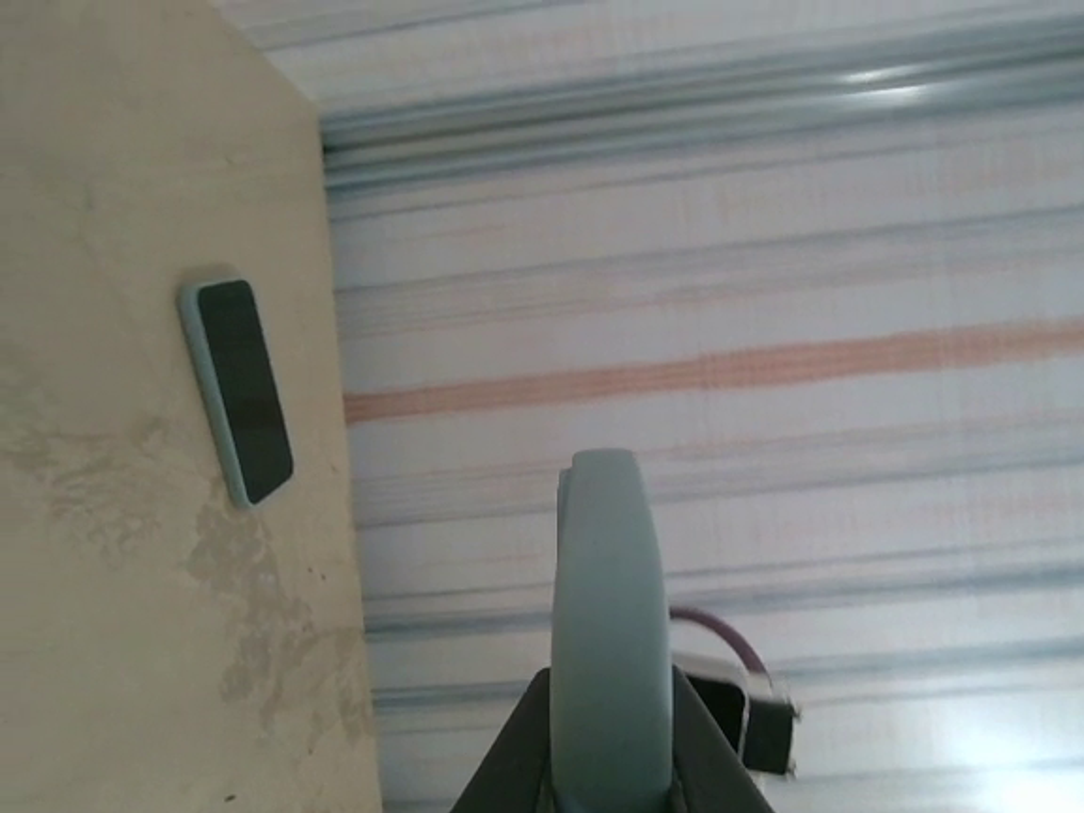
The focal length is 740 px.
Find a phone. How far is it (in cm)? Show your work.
Location: (219, 311)
Opposite edges: (211, 283), (264, 497)
Apparent span = sqrt((264 - 211)**2 + (497 - 283)**2) = 220 px
Physical span ~ 14.6 cm
Distance = focal length * physical span / apparent span = 740 * 14.6 / 220 = 49.1 cm
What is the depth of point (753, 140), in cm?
70.5
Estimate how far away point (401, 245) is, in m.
0.73
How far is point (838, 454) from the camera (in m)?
0.71
